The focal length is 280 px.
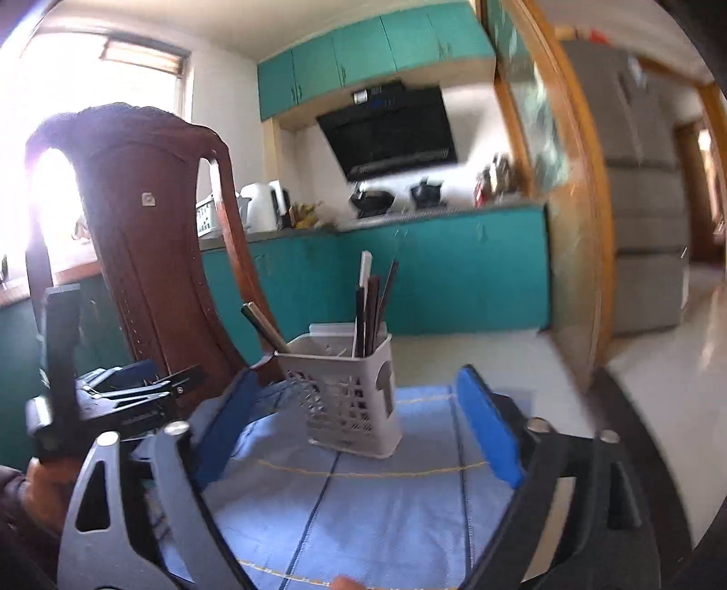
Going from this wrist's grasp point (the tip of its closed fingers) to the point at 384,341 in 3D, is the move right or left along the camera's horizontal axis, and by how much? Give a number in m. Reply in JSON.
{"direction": "right", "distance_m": 0.029}

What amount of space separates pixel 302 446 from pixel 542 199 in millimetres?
1958

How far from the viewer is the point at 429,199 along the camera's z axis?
2.132 meters

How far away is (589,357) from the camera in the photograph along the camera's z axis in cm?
88.7

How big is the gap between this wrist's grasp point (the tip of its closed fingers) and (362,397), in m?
0.216

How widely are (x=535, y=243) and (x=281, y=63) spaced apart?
268.1cm

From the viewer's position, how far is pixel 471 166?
2262 mm

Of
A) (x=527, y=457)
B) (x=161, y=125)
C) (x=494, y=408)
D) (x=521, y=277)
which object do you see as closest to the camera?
(x=527, y=457)

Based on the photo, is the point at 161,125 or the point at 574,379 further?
the point at 574,379

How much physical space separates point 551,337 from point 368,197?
5.574ft

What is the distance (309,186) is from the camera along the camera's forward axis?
270.1 centimetres

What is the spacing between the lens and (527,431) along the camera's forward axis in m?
0.071

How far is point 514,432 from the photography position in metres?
0.074

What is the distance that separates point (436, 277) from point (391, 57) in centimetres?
183.9

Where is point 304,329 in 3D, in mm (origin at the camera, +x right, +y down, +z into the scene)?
(-305, 191, 1520)

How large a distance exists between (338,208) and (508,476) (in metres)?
2.758

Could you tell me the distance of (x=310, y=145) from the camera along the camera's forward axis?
8.515 ft

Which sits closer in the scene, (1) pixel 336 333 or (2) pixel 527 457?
(2) pixel 527 457

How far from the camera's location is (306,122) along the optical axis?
94.19 inches

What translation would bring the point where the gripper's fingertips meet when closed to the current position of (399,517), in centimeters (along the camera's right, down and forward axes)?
(4.1, 20.1, 9.8)

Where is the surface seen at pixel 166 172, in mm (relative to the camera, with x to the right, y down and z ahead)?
(-322, -204, 350)

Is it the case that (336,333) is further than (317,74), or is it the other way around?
(317,74)

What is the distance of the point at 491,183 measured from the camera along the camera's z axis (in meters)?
2.132

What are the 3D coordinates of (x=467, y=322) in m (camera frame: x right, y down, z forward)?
(0.759, 0.196, 1.874)

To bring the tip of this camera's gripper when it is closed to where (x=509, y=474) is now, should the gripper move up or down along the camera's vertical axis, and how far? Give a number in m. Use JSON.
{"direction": "down", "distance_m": 0.022}

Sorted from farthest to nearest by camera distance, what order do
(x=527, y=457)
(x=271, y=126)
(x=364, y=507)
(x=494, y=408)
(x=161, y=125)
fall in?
(x=271, y=126)
(x=161, y=125)
(x=364, y=507)
(x=494, y=408)
(x=527, y=457)

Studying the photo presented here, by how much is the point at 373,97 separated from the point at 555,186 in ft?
5.160
